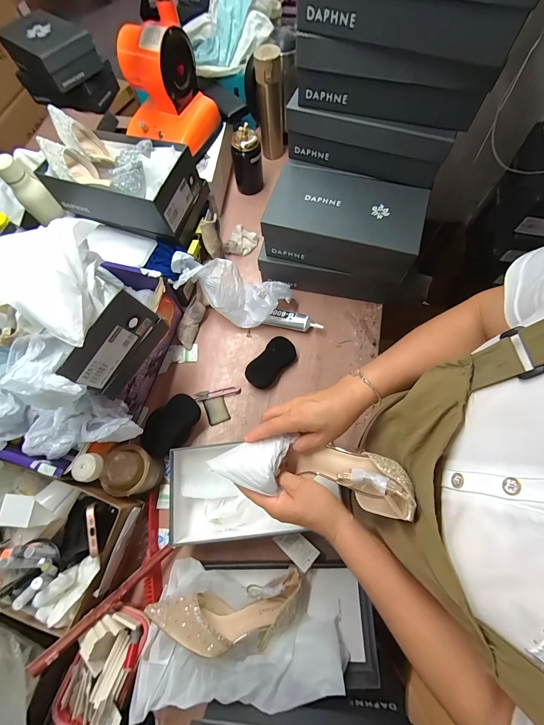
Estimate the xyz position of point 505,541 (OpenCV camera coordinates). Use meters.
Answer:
(0.157, 0.121, 0.201)

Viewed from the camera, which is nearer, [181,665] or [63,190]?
[181,665]

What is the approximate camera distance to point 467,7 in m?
0.356

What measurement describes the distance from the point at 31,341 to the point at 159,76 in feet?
2.085

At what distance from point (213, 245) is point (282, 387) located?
1.234ft

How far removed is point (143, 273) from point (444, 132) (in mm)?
591

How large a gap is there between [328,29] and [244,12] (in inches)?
21.18

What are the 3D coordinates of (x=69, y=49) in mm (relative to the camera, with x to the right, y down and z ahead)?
(-606, -937, 896)

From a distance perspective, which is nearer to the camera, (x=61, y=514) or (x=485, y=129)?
(x=61, y=514)

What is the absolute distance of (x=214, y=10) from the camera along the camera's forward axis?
78.0 centimetres

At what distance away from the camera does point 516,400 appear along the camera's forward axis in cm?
22.3

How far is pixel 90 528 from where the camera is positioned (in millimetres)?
450

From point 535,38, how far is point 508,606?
97.4cm

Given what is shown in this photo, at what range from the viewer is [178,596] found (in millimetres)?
474

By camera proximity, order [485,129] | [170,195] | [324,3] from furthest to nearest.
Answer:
[485,129] → [170,195] → [324,3]

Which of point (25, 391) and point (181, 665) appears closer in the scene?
point (25, 391)

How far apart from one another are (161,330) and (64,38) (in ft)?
3.573

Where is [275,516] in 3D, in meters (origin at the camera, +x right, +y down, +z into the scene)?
(0.005, 0.189, 0.367)

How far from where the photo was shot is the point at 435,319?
0.388m

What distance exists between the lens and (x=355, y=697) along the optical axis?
0.466m

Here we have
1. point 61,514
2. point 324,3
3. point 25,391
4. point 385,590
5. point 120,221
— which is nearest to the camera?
point 385,590

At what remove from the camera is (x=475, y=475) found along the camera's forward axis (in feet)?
0.770

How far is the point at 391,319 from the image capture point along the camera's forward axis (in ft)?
4.226
